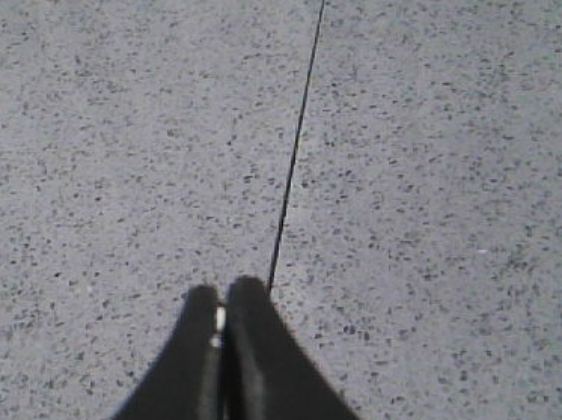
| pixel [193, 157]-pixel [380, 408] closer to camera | pixel [380, 408] |
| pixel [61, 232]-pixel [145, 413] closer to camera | pixel [145, 413] |
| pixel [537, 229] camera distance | 284 mm |
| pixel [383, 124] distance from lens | 323 mm |
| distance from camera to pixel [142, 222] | 300 mm |
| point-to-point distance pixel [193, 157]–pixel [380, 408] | 132 mm |
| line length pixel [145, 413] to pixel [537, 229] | 231 mm |
